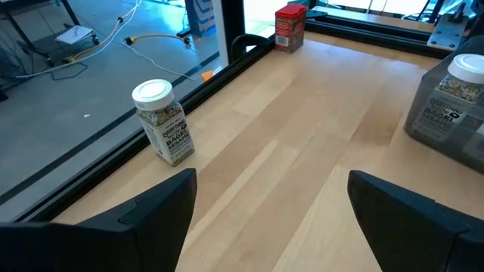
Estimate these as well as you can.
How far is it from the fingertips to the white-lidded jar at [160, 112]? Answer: About 204mm.
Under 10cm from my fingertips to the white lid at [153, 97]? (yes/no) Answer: no
